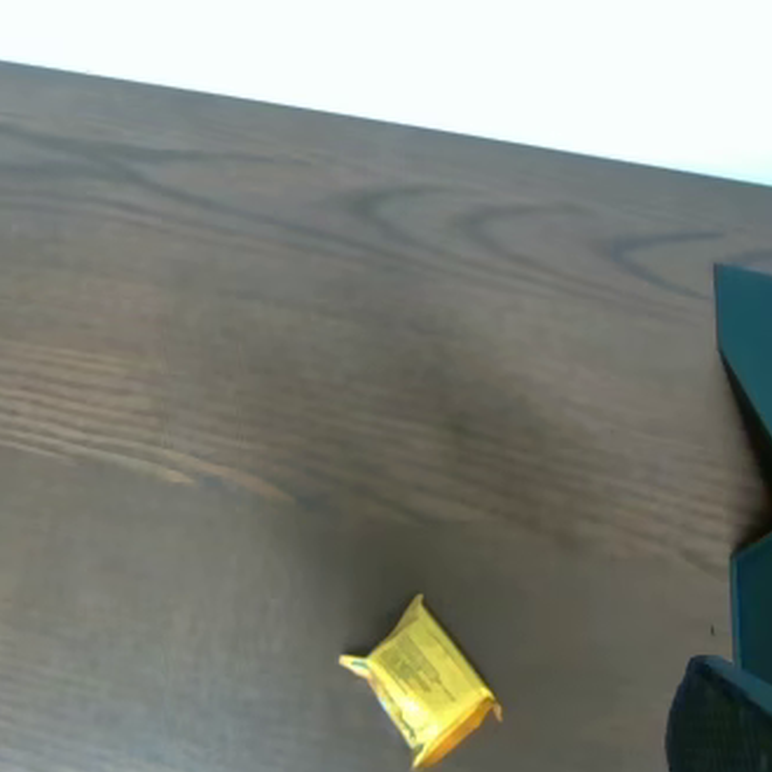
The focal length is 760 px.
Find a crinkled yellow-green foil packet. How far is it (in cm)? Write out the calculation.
Position in the image: (433, 693)
Edge pixels: (387, 637), (460, 740)
Size in pixels = √((460 - 387)² + (740 - 637)²) = 126 px
Physical size ≈ 6.3 cm
Depth = focal length × physical size / size in pixels = 760 × 6.3 / 126 = 38.0 cm
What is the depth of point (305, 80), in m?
0.62
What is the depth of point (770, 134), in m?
0.60
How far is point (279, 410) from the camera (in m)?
0.50
